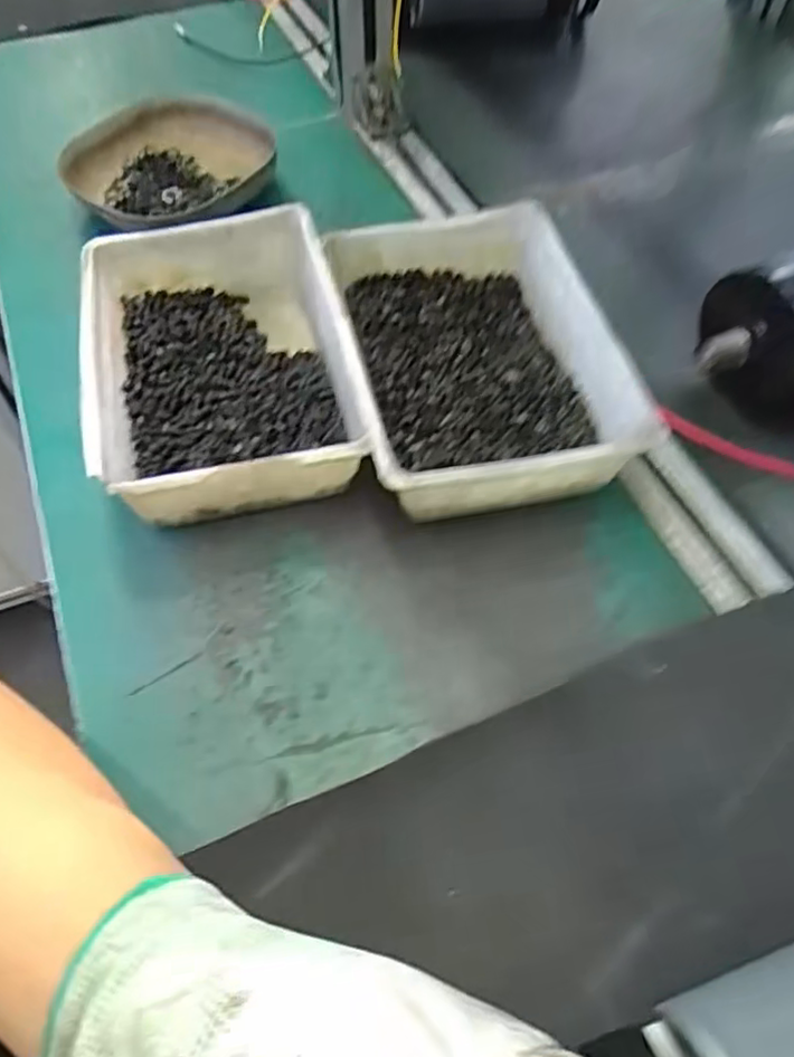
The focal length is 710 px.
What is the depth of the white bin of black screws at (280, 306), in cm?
40.8
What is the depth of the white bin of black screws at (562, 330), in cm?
40.6
